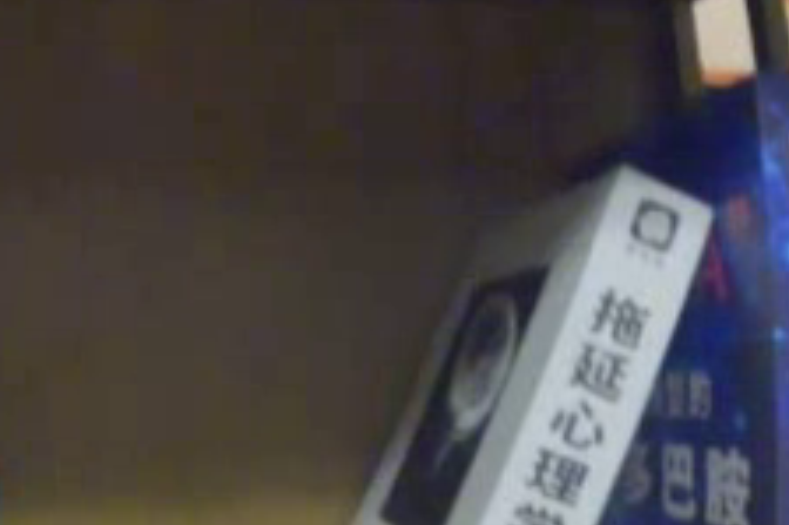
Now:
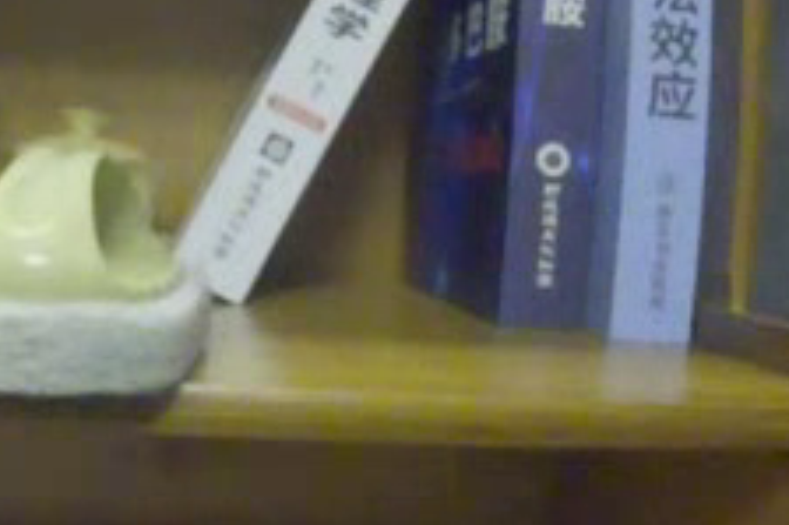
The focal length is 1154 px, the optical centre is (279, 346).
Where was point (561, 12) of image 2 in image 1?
out of view
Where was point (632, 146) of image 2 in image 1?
out of view
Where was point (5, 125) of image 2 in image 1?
out of view
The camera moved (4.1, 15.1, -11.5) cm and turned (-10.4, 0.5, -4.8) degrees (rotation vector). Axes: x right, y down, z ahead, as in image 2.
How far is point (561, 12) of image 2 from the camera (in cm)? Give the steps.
Match in image 1: out of view, so can't triangulate
Estimated depth ≈ 41.8 cm
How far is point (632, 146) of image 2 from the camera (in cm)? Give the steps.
Match in image 1: out of view, so can't triangulate
Estimated depth ≈ 40.3 cm
